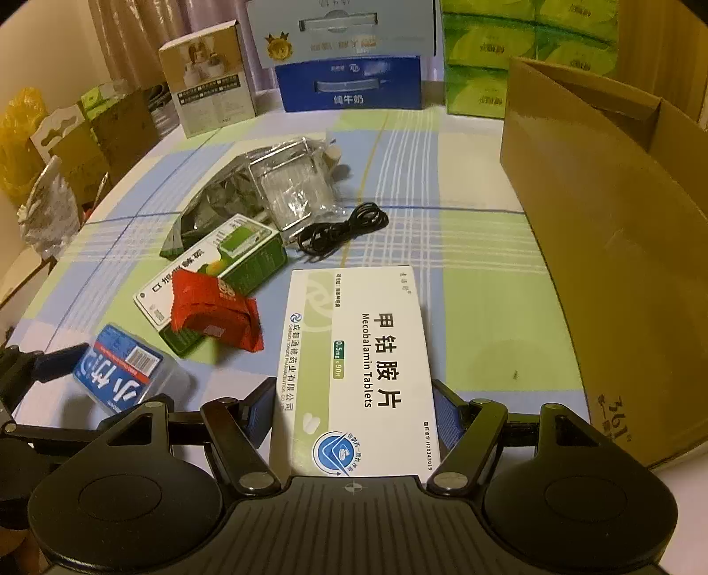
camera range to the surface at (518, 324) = 19.9 centimetres
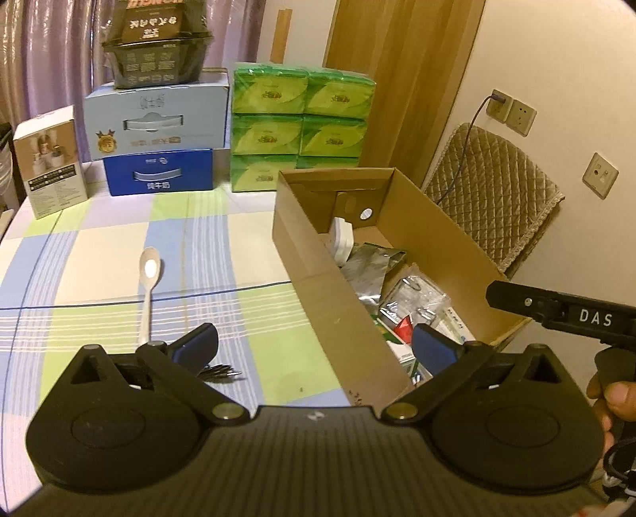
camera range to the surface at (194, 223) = 48.7 centimetres
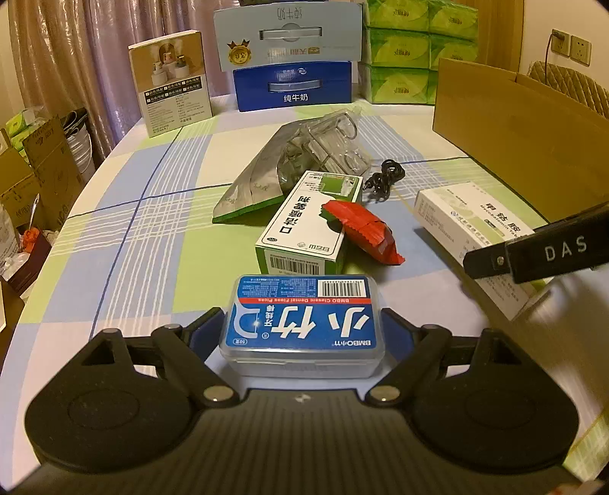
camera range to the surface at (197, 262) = 22.3 centimetres
